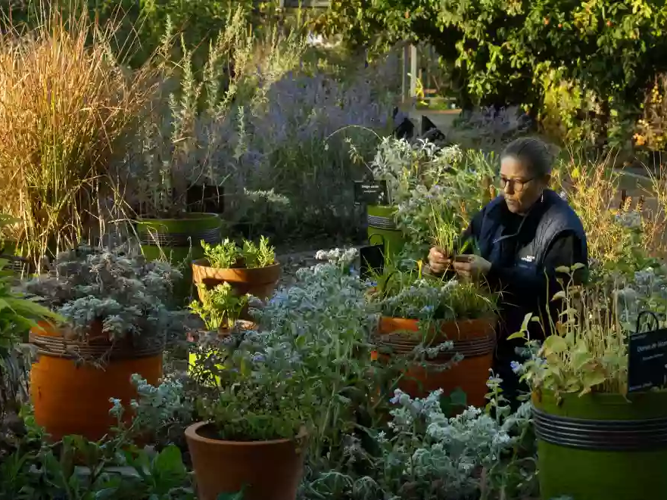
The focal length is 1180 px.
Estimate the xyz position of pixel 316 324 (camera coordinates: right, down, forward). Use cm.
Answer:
(-5, 23, 357)

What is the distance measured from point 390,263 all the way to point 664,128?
9.04 metres

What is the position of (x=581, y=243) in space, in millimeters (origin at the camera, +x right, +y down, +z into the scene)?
(886, -22, 4204)

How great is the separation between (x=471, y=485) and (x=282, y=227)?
5351 millimetres

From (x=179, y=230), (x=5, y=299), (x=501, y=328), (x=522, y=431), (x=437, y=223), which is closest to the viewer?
(x=5, y=299)

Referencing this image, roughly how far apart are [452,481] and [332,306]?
2.10ft

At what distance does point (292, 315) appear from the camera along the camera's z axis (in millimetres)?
3567

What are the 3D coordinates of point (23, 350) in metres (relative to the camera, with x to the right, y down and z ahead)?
(-0.85, 0.28, 3.24)

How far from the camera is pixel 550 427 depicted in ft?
10.1

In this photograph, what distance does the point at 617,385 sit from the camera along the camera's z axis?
3.05m

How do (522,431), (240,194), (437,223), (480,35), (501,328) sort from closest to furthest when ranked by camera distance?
(522,431), (501,328), (437,223), (240,194), (480,35)

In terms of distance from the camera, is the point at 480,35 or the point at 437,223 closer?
the point at 437,223

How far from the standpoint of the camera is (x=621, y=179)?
11193mm

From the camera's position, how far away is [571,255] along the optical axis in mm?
4173

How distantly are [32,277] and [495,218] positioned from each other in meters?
1.83

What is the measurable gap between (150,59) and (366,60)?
7226mm

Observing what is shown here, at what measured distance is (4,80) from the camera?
16.0 feet

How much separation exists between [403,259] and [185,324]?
939mm

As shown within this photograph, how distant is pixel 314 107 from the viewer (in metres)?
9.40

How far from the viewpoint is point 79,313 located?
12.5ft

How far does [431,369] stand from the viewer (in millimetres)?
3807

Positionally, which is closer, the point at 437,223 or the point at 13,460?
the point at 13,460

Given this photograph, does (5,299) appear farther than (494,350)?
No
